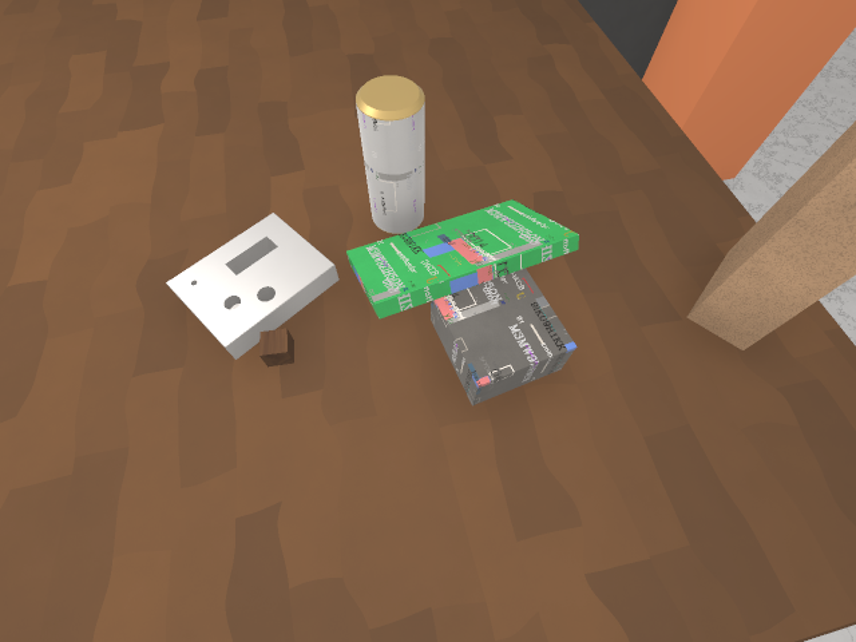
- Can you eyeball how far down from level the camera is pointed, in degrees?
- 60 degrees.
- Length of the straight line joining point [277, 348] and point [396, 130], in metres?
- 0.19 m.
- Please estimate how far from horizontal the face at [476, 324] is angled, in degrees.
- 0 degrees.
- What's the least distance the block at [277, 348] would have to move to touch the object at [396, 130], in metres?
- 0.14 m.
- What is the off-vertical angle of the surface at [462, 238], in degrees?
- 63 degrees.
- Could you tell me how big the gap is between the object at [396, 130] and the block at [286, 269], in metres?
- 0.07 m.
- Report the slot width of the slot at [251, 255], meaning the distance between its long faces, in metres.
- 0.02 m.
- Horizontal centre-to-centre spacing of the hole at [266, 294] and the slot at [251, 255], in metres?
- 0.05 m.
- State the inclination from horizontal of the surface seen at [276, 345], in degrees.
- 1 degree.
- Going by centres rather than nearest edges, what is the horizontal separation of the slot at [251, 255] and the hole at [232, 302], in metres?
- 0.05 m.
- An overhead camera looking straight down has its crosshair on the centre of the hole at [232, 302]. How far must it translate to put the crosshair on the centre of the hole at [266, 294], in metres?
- 0.03 m.
